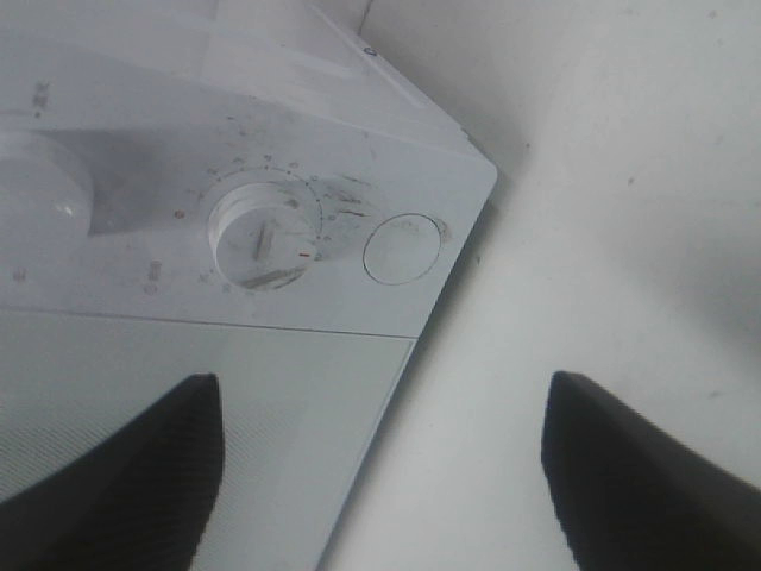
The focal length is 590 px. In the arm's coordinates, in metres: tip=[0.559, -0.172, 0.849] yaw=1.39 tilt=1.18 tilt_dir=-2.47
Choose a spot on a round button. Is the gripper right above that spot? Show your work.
Round button: at (403, 249)
Spot straight below the gripper: (707, 424)
Gap right in the picture ≈ -0.094 m
Gap up in the picture ≈ 0.072 m
Picture right, in the arm's axes = (cos(yaw), sin(yaw)) = (cos(1.39), sin(1.39)) = (0.180, 0.984)
Picture up, in the arm's axes = (-sin(yaw), cos(yaw)) = (-0.984, 0.180)
Move = gap right × picture right + gap up × picture up = -0.094 × (0.180, 0.984) + 0.072 × (-0.984, 0.180) = (-0.088, -0.080) m
New position = tip + move = (0.559, -0.172) + (-0.088, -0.080) = (0.471, -0.252) m
Distance to move = √((-0.088)² + (-0.080)²) = 0.119 m
Lined up (within 0.02 m)? 0.119 ≥ 0.02, so no
